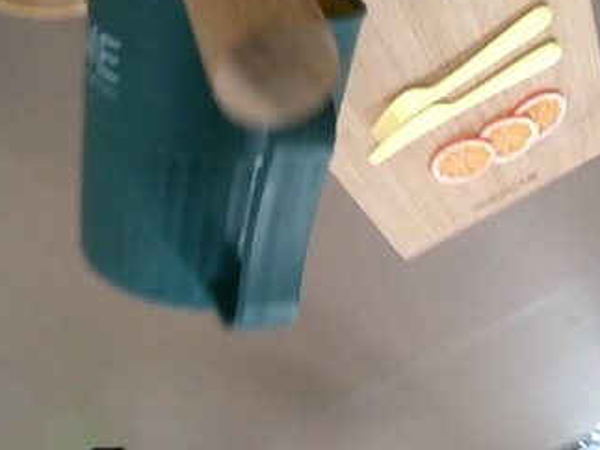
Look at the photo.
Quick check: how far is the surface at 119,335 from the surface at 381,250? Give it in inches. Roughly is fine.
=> around 10in
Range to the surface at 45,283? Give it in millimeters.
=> around 617mm
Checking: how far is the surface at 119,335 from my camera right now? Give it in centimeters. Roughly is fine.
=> around 71cm
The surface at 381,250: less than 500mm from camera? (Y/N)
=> N
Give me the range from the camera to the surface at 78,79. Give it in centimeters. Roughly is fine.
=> around 47cm
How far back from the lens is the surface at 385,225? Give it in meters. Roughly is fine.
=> around 0.67m
